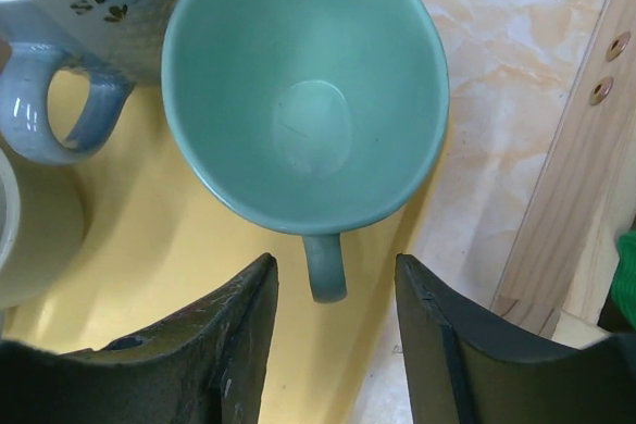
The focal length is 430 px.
**State whether the grey-blue cup at pixel (85, 5) appears left or right of the gripper.**
Relative to the end effector, the grey-blue cup at pixel (85, 5) falls on the left.

**Lateral offset direction of the yellow tray at pixel (163, 242) relative to the TCP: left or right?**
Measured against the claw, the yellow tray at pixel (163, 242) lies left.

